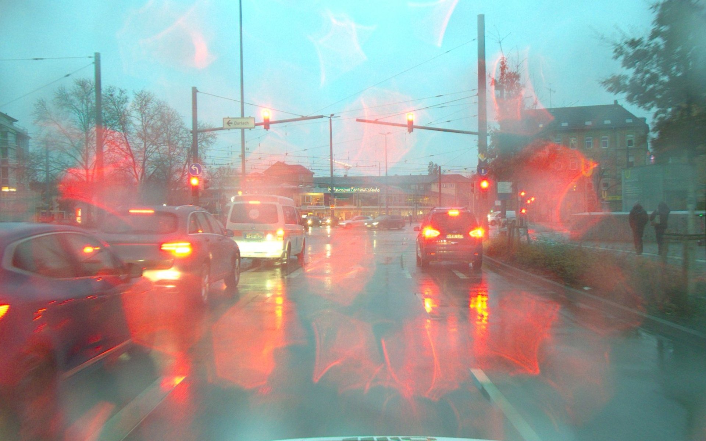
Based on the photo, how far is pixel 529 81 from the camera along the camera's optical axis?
20.4m

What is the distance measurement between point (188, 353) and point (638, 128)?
25.7 feet

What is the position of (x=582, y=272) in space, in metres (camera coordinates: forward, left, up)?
(12.28, -4.62, -1.11)

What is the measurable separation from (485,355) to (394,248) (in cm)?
1326

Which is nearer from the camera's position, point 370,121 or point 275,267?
point 275,267

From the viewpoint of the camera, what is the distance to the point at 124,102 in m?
26.9

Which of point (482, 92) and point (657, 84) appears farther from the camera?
point (482, 92)

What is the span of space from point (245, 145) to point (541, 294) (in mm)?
23499

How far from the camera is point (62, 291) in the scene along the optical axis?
438 centimetres

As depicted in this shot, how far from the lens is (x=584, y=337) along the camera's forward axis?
25.4 feet

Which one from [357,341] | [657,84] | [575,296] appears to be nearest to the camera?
[357,341]

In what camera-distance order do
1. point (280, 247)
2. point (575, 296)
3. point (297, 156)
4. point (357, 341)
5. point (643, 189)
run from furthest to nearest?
point (643, 189), point (297, 156), point (280, 247), point (575, 296), point (357, 341)

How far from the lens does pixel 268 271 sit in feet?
57.6

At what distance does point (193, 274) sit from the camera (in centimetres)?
907

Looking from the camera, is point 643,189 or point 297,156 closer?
point 297,156

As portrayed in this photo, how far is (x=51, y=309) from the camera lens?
411cm

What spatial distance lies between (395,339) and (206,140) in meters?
22.5

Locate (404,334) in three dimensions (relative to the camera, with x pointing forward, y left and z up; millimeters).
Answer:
(7917, -612, -1493)

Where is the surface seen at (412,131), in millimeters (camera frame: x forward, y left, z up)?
(28635, -2585, 3916)

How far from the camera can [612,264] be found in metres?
11.4

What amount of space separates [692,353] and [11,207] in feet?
218

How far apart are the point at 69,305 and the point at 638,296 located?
8893 mm

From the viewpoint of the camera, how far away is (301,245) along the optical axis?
2053cm
